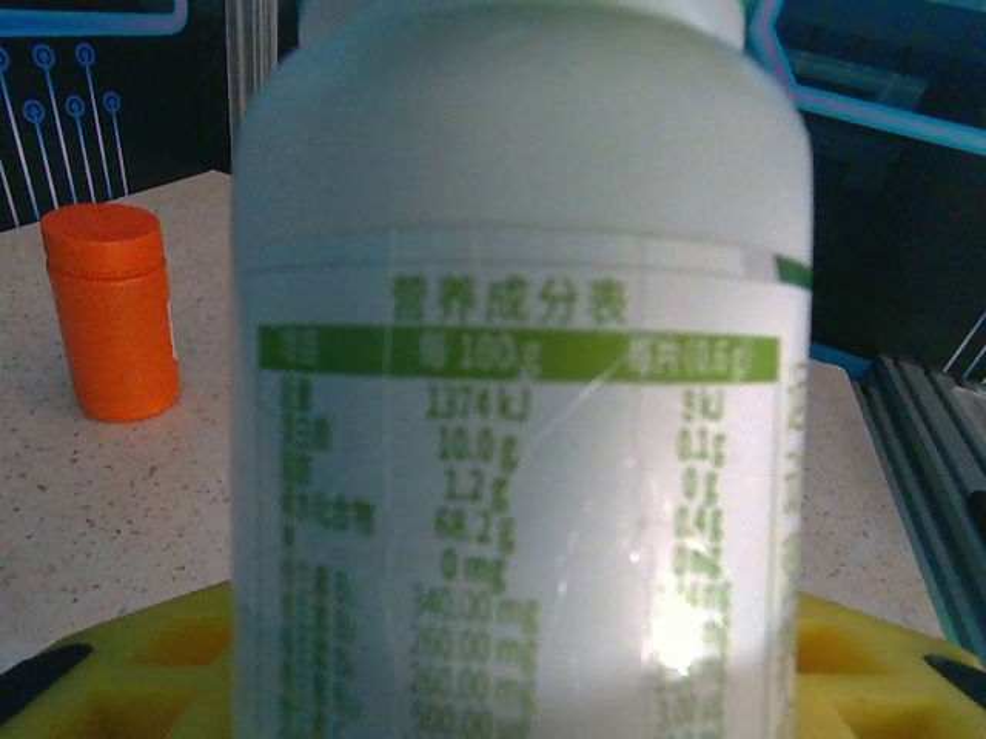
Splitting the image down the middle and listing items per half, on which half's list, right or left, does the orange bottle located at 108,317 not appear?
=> right
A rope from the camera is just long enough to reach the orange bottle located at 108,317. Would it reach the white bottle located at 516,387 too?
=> yes
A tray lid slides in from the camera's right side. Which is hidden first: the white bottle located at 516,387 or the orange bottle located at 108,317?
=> the white bottle
